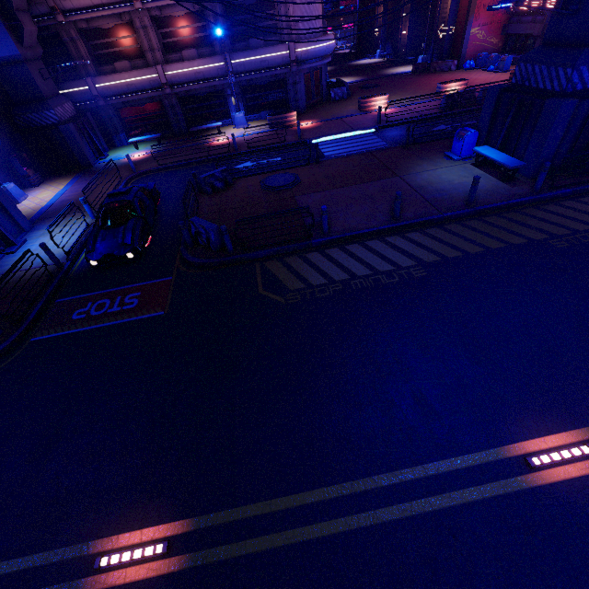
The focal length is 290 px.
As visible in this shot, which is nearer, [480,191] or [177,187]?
[480,191]

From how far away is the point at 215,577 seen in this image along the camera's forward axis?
460cm

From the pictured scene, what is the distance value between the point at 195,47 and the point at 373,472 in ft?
93.7

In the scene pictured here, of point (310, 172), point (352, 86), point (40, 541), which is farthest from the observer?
point (352, 86)

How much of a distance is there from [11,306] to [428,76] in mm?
37703

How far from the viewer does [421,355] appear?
275 inches

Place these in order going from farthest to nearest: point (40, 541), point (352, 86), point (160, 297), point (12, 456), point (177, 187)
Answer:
point (352, 86)
point (177, 187)
point (160, 297)
point (12, 456)
point (40, 541)

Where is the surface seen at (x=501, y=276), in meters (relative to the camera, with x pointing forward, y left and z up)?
(8.53, -5.99, 0.52)

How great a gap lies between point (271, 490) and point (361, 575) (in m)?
1.82

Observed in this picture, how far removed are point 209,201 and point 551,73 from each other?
47.8 ft

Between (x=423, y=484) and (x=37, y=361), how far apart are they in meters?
10.2

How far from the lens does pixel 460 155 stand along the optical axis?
46.4ft

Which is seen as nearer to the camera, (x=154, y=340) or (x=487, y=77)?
(x=154, y=340)

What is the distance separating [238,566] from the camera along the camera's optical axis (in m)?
4.66

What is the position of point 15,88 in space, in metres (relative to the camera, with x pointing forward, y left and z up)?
(18.58, 17.62, 12.98)

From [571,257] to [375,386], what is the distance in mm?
7450

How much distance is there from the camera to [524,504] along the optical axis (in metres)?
4.77

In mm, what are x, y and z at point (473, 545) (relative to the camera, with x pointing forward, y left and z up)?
(4496, -2733, -3829)

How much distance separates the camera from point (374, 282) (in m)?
9.04

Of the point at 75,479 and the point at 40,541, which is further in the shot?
the point at 75,479

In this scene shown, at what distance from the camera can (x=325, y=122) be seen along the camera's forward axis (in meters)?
22.1

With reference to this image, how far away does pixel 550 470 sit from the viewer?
5.05 meters

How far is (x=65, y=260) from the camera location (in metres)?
12.0
